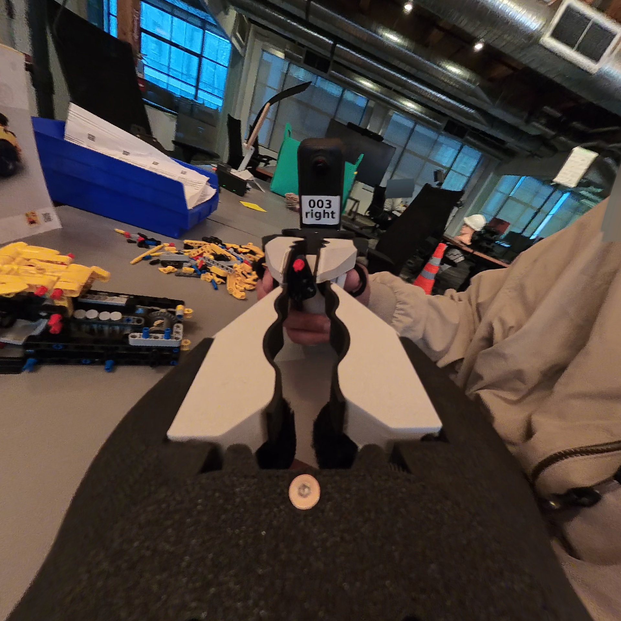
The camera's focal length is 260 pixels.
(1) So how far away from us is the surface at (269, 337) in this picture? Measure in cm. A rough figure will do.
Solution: 10 cm.
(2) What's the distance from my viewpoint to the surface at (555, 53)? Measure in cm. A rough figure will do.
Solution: 256 cm.
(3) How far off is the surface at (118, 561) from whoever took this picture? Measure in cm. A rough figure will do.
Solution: 4 cm.
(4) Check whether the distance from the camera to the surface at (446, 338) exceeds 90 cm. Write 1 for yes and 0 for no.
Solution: 0
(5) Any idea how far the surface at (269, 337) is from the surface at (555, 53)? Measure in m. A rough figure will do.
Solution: 4.29 m.
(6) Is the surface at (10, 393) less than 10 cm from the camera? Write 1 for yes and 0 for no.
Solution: 0
